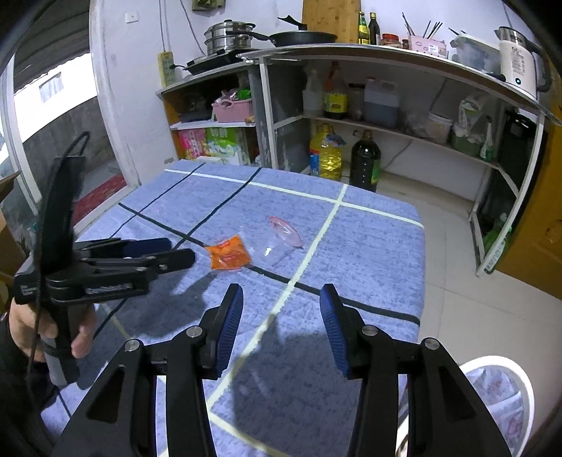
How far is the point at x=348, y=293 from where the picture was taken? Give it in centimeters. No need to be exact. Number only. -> 20
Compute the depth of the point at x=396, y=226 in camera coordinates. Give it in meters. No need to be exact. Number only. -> 0.27
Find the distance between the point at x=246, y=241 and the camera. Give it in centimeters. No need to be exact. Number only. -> 27
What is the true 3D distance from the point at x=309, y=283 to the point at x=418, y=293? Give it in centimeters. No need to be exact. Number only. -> 12
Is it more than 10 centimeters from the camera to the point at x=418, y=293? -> yes
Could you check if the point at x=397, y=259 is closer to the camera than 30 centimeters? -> yes
